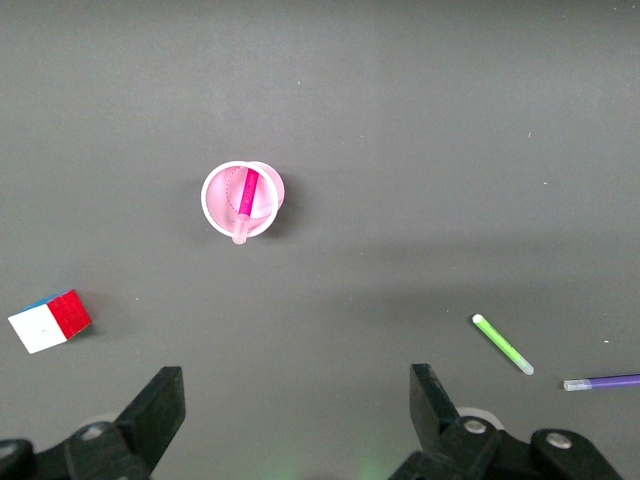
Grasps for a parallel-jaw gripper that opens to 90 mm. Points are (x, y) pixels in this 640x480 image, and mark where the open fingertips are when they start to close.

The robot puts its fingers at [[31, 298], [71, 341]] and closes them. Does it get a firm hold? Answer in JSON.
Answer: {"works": true}

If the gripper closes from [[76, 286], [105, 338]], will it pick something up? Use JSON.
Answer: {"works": false, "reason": "misses"}

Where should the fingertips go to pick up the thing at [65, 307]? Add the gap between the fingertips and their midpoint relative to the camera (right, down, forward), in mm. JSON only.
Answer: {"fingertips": [[34, 294], [71, 344]], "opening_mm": 90, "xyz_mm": [-396, 111, 563]}

